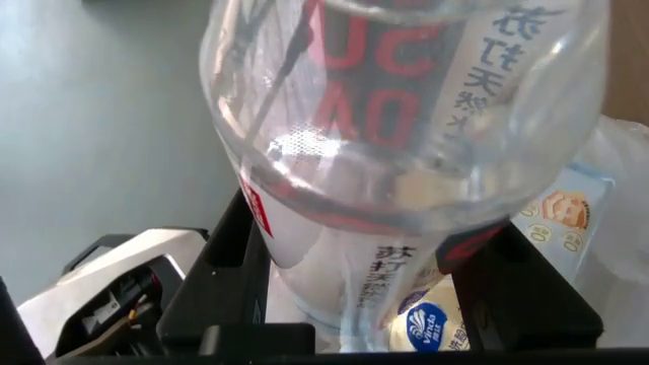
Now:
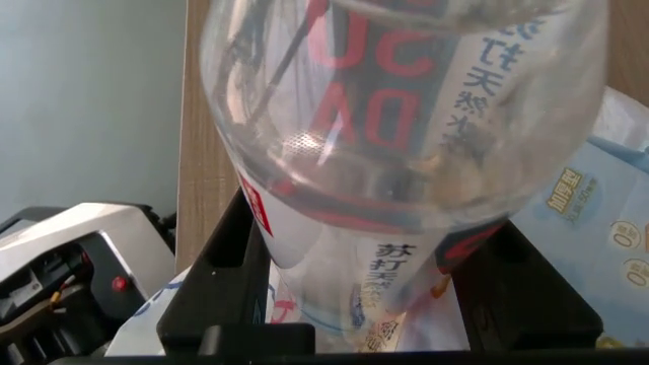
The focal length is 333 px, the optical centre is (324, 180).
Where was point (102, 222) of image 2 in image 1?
[167, 246]
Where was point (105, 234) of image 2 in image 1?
[171, 257]
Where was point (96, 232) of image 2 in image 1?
[163, 256]
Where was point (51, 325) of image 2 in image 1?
[129, 340]
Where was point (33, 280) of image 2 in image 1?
[112, 300]
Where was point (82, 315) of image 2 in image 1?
[154, 331]
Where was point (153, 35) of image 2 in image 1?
[197, 72]
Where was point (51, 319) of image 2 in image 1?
[129, 335]
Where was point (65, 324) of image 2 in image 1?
[141, 339]
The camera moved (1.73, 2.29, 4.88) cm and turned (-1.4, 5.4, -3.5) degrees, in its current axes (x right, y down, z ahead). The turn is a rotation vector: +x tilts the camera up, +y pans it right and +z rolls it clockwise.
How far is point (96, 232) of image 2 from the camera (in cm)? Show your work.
In image 1: (163, 256)
Lens distortion: small
With the camera's turn undone = (163, 256) rotated by (1.4, -5.4, 3.5) degrees = (119, 240)
Shift in x = 119 - 96 = 23 px
Pixels from centre = 119 - 324 = -205 px
Depth = (focal length * move right - pixels from centre * move ahead) / shift = (333 * 1.73 - (-205) * 4.88) / 23 = (576.09 - (-1000.4)) / 23 = 1576.49 / 23 = 68.5 cm
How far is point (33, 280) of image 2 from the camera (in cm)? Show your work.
In image 1: (112, 300)
Lens distortion: small
With the camera's turn undone = (112, 300) rotated by (1.4, -5.4, 3.5) degrees = (60, 284)
Shift in x = 60 - 33 = 27 px
Pixels from centre = 60 - 324 = -264 px
Depth = (focal length * move right - pixels from centre * move ahead) / shift = (333 * 1.73 - (-264) * 4.88) / 27 = (576.09 - (-1288.32)) / 27 = 1864.41 / 27 = 69.1 cm
